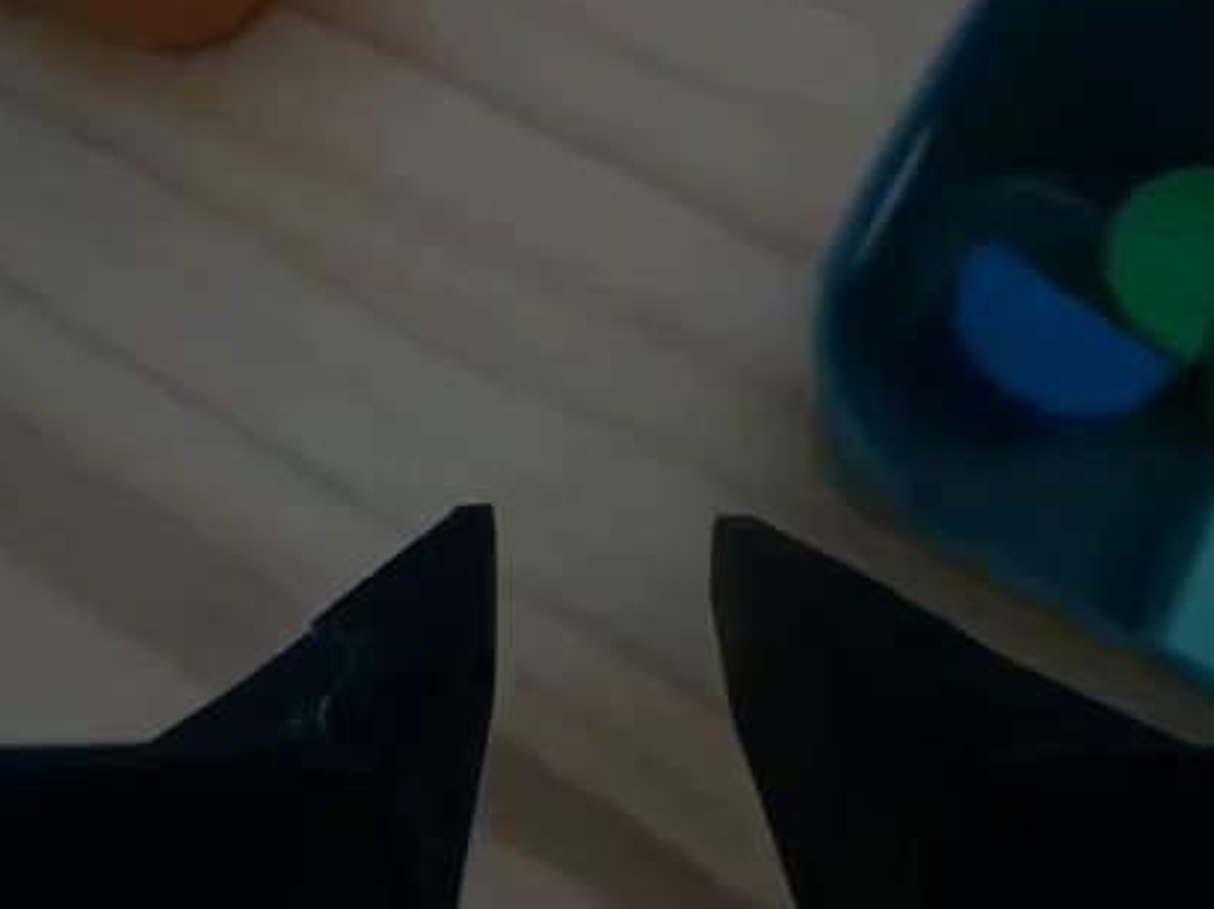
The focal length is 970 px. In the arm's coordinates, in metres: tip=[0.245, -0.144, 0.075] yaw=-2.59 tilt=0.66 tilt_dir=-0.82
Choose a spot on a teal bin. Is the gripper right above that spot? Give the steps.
Teal bin: at (904, 196)
Spot straight below the gripper: (645, 599)
Gap right in the image ≈ 0.046 m
Gap up in the image ≈ 0.063 m
Image right, in the arm's axes = (cos(yaw), sin(yaw)) = (cos(-2.59), sin(-2.59)) = (-0.852, -0.524)
Image up, in the arm's axes = (-sin(yaw), cos(yaw)) = (0.524, -0.852)
Move = gap right × image right + gap up × image up = 0.046 × (-0.852, -0.524) + 0.063 × (0.524, -0.852) = (-0.006, -0.078) m
Goal = tip + move = (0.245, -0.144) + (-0.006, -0.078) = (0.239, -0.222) m
Length of the move = √((-0.006)² + (-0.078)²) = 0.078 m
Lined up (within 0.02 m)? 0.078 ≥ 0.02, so no
